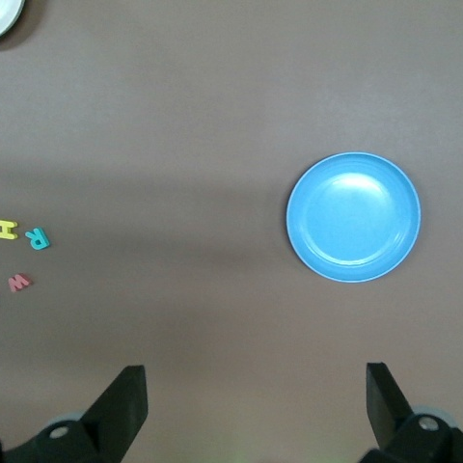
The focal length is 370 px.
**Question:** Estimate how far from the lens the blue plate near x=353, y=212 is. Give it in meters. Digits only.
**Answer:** 0.57

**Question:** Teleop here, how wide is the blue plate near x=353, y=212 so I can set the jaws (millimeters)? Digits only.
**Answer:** 195

